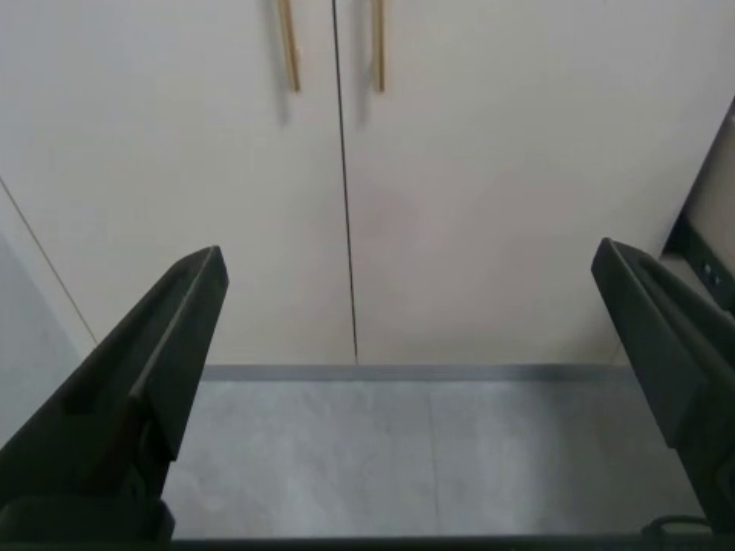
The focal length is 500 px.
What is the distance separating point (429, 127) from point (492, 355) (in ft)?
1.27

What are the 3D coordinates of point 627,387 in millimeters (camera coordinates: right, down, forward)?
(458, 199, 841)

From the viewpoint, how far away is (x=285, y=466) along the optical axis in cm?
76.3

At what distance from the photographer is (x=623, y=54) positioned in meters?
0.47

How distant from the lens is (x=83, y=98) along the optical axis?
0.50m

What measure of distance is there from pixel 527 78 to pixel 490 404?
542mm

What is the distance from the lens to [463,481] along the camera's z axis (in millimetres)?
734

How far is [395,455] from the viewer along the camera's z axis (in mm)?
768

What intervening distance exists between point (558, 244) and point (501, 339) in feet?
0.60

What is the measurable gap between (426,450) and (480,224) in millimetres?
388

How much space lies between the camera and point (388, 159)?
545 mm

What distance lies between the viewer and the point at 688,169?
1.778ft

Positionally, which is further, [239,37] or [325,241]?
[325,241]

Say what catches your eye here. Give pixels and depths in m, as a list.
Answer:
- cabinet doors (499, 155): 0.538 m

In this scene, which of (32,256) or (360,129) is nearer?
(360,129)

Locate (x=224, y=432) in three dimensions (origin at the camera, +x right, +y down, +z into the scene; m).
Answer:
(-0.237, 0.261, 0.806)

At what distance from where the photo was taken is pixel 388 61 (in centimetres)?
47.6

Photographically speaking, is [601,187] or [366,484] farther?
[366,484]
